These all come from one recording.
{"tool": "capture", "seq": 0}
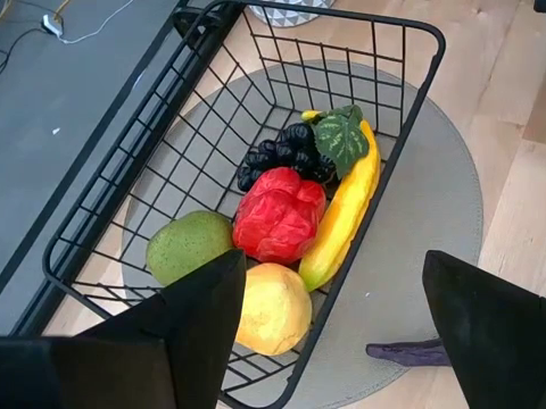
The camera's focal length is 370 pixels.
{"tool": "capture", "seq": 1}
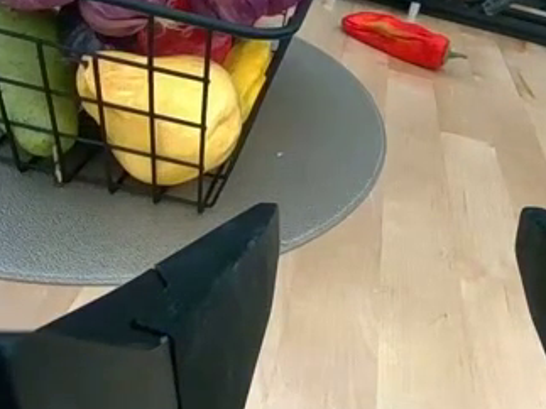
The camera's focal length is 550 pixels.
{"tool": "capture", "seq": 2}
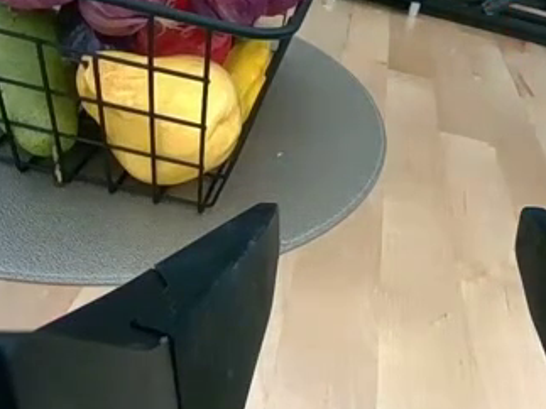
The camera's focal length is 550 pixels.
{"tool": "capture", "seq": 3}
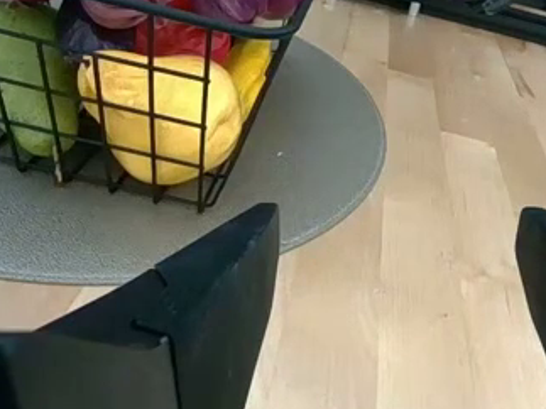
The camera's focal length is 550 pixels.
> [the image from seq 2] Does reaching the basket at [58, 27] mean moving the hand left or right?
That's left.
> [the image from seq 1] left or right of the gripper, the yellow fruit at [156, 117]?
Going by the photo, left.
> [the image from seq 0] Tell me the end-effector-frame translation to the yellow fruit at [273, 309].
2.9 cm left, 10.2 cm down and 12.6 cm forward, relative to the hand.
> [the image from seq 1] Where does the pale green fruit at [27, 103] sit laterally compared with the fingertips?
For the pale green fruit at [27, 103]: 18.5 cm left.
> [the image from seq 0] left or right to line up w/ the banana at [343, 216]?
I'm going with right.
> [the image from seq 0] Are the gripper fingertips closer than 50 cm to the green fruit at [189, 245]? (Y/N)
Y.
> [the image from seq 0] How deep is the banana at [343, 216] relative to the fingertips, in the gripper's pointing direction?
19.9 cm along the approach axis.
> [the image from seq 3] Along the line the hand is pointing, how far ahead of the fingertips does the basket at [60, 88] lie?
The basket at [60, 88] is 18.6 cm ahead.
